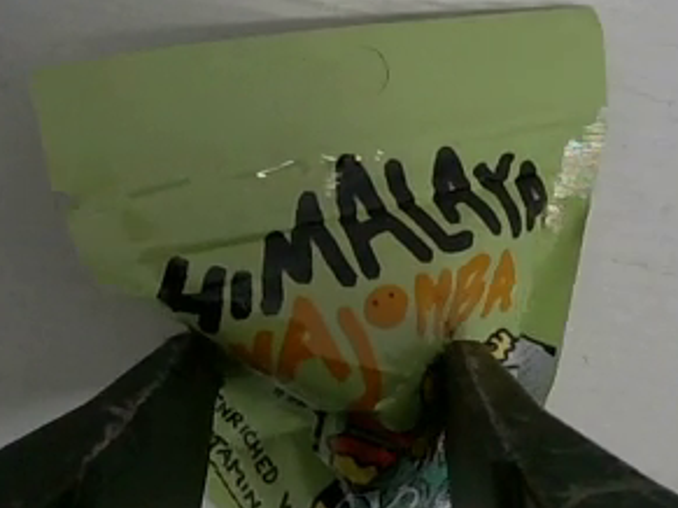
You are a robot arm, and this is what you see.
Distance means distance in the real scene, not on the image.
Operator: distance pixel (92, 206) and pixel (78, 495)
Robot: 0.050 m.
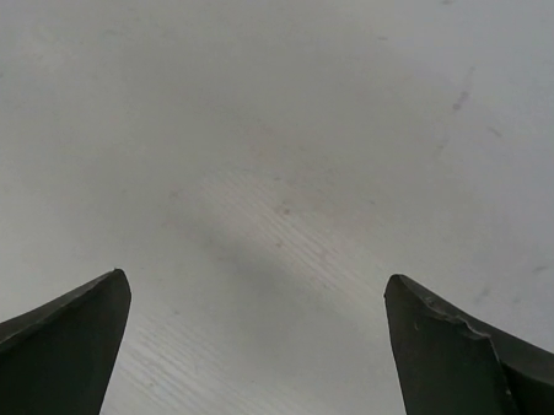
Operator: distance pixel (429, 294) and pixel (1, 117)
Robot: 0.312 m.
